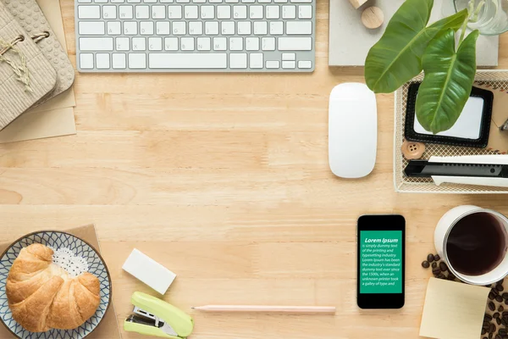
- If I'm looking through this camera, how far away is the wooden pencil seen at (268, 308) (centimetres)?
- Depth: 99.1 centimetres.
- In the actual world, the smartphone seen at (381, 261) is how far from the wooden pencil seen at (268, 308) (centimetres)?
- About 15.1 centimetres.
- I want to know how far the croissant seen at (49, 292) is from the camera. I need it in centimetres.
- Roughly 94.6 centimetres from the viewpoint.
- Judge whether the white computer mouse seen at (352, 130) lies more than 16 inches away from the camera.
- Yes
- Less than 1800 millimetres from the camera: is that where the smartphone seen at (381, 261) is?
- Yes
